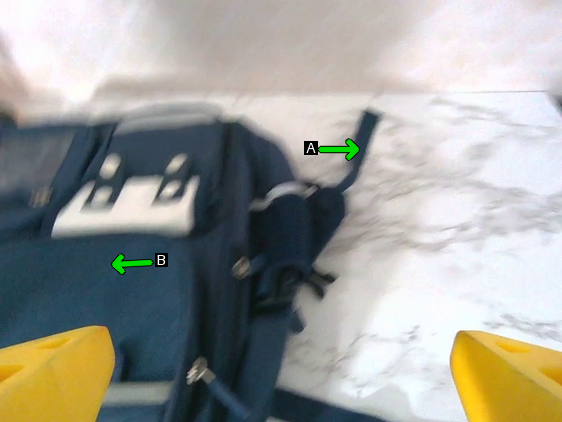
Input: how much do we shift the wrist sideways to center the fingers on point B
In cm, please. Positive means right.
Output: -11.7
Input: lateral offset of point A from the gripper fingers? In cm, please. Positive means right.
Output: +9.2
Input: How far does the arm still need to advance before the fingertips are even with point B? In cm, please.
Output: 13.0
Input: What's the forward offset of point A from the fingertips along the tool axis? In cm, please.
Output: 36.7
